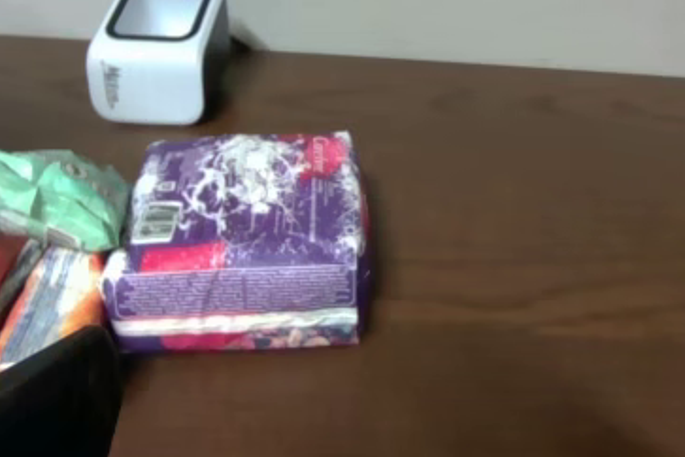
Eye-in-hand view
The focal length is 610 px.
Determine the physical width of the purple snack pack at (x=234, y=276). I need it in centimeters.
~10.7 cm
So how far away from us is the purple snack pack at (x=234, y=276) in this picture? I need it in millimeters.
~270 mm
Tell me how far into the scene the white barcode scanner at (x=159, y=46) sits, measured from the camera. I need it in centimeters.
~45.4 cm
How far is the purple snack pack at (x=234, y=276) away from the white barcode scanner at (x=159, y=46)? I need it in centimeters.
~25.3 cm
